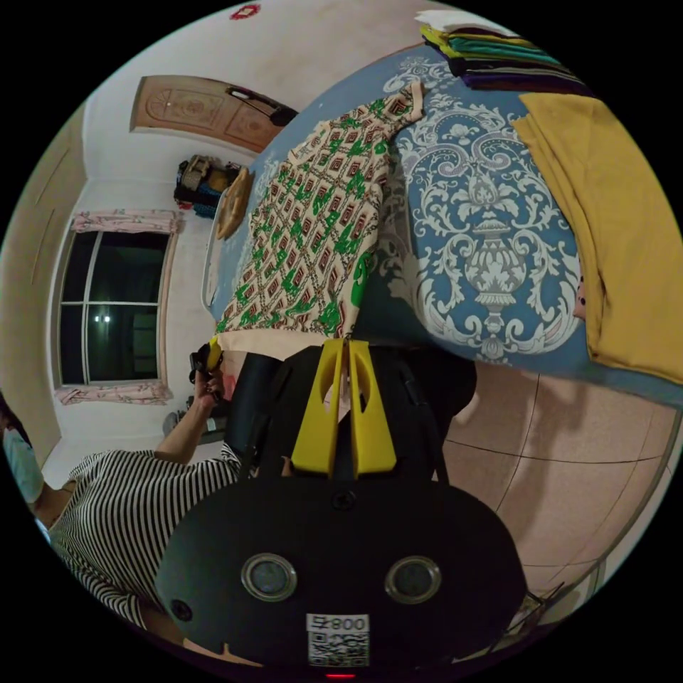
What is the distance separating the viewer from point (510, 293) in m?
0.189

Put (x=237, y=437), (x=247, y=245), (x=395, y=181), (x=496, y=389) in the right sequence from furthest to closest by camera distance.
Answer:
(x=247, y=245) → (x=496, y=389) → (x=237, y=437) → (x=395, y=181)

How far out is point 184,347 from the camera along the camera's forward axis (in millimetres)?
2924

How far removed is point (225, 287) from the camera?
109.7cm

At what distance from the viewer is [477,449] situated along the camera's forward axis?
0.704 metres

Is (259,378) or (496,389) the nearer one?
(259,378)

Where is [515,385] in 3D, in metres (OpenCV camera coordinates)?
(0.673, 0.148, 0.610)

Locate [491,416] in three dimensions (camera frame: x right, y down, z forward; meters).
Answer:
(0.610, 0.284, 0.674)

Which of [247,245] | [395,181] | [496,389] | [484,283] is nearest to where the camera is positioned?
[484,283]

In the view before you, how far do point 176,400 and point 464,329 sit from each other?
14.268 feet

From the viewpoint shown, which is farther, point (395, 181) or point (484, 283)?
point (395, 181)

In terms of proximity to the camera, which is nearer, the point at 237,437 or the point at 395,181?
the point at 395,181

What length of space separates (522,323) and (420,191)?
0.868 feet

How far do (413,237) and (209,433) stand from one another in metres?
3.905

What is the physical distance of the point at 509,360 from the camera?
0.221 meters

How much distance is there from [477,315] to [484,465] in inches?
33.66

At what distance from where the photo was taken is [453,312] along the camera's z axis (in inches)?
9.55

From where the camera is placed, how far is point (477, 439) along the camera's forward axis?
70.9cm

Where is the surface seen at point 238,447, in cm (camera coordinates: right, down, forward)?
(-26.1, 24.4, 41.7)

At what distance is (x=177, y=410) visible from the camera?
288.0 centimetres

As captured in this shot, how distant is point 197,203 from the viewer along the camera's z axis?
2.348m

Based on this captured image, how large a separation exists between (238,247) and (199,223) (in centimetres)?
325.5

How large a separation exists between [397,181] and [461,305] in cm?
27.3
